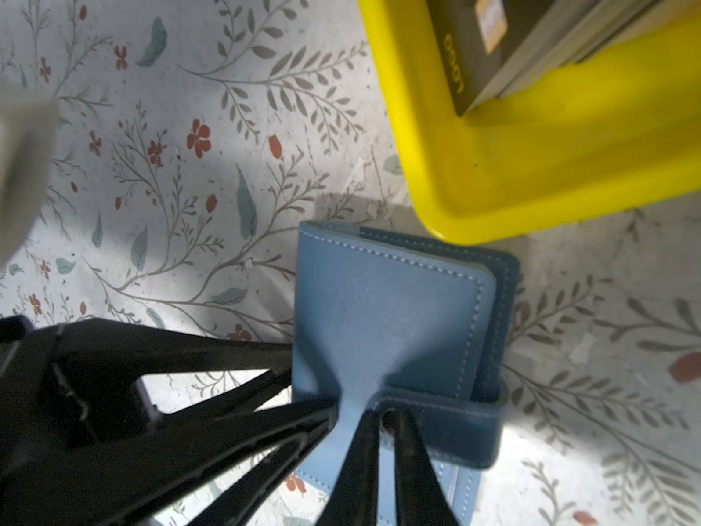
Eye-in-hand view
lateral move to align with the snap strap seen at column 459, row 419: right by 21 mm
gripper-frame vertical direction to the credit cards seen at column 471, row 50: up
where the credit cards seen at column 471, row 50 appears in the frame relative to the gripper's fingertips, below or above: above
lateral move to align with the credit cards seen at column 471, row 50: right by 20 mm
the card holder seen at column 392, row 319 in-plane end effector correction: right by 0 mm / up by 28 mm
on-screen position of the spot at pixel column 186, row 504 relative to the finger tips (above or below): below
